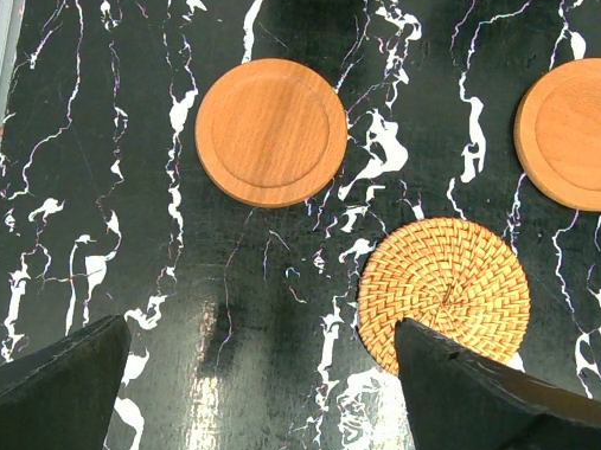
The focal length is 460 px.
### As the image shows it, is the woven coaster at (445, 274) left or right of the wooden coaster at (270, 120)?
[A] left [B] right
B

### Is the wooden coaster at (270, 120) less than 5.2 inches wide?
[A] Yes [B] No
A

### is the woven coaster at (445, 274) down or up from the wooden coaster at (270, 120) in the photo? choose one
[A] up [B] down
B

